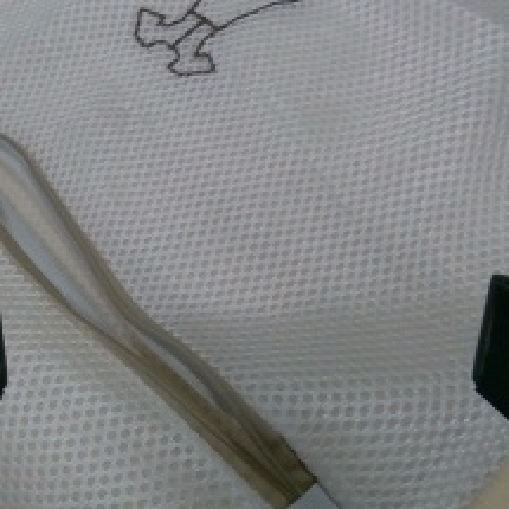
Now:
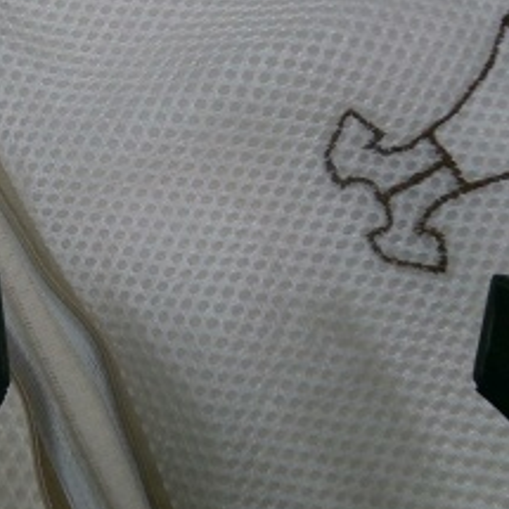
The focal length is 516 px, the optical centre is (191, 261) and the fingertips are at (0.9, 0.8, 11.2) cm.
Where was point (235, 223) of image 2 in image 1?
[90, 79]
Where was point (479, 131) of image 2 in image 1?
[218, 2]
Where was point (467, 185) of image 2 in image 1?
[217, 28]
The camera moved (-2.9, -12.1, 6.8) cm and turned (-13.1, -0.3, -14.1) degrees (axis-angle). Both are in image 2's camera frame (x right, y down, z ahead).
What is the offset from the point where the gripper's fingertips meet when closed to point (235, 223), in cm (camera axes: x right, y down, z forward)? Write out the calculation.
Match in image 1: (90, 79)
Lens distortion: small
Corrected for the turn = (90, 79) rotated by (13.1, 0.3, 14.1) degrees = (149, -89)
Shift in y = -89 - 223 = -312 px
Pixels from centre = -89 - 261 = -350 px
Depth = (focal length * move down - pixels from centre * move ahead) / shift = (516 * (-12.1) - (-350) * 6.8) / (-312) = (-6243.6 - (-2380)) / (-312) = -3863.6 / (-312) = 12.4 cm
Right of the camera = (x - centre x) * depth / focal length = (235 - 191) * 12.4 / 516 = 1.1 cm
Down from the camera = (y - centre y) * depth / focal length = (223 - 261) * 12.4 / 516 = -0.9 cm
Offset = (right, down, depth) - fingertips = (1.1, -0.9, 12.4) - (0.9, 0.8, 11.2) = (0.2, -1.7, 1.2) cm
Would closing now pinch that exact spot? no
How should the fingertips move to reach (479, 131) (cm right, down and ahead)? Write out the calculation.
Match in image 1: (218, 2)
Lens distortion: small
Corrected for the turn = (218, 2) rotated by (13.1, 0.3, 14.1) degrees = (313, -149)
Shift in y = -149 - 131 = -280 px
Pixels from centre = -149 - 261 = -410 px
Depth = (focal length * move down - pixels from centre * move ahead) / shift = (516 * (-12.1) - (-410) * 6.8) / (-280) = (-6243.6 - (-2788)) / (-280) = -3455.6 / (-280) = 12.3 cm
Right of the camera = (x - centre x) * depth / focal length = (479 - 191) * 12.3 / 516 = 6.9 cm
Down from the camera = (y - centre y) * depth / focal length = (131 - 261) * 12.3 / 516 = -3.1 cm
Offset = (right, down, depth) - fingertips = (6.9, -3.1, 12.3) - (0.9, 0.8, 11.2) = (6.0, -3.9, 1.1) cm
Would closing now pinch that exact spot? no
